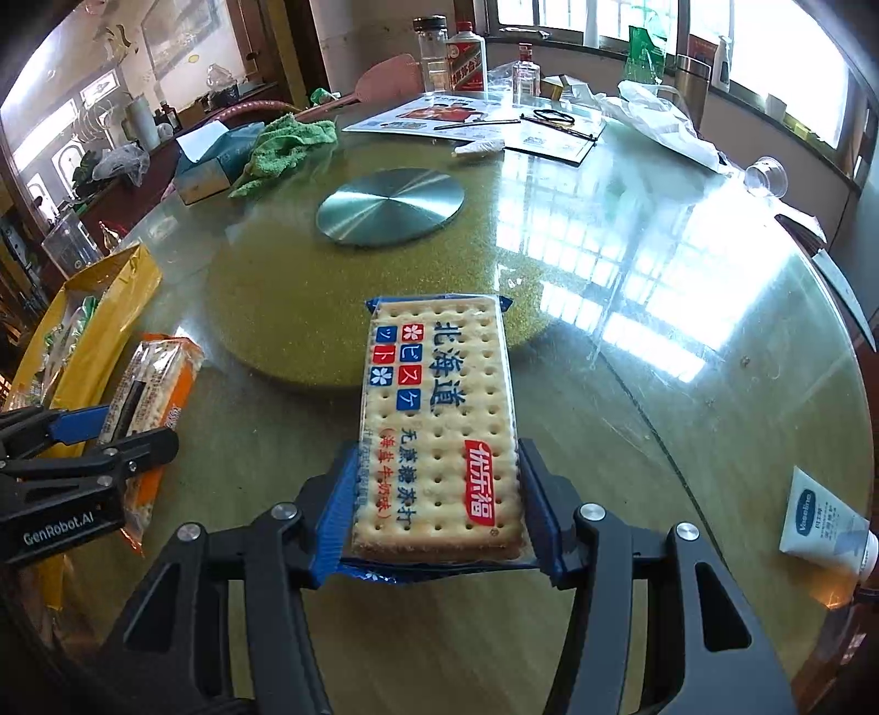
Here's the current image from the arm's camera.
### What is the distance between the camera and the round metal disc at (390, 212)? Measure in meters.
0.232 m.

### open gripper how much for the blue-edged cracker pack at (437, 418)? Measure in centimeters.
Just about 5.3 cm.

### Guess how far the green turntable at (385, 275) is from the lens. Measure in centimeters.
Somewhere near 20.1 cm.

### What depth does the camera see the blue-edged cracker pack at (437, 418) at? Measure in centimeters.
It's about 11.5 cm away.

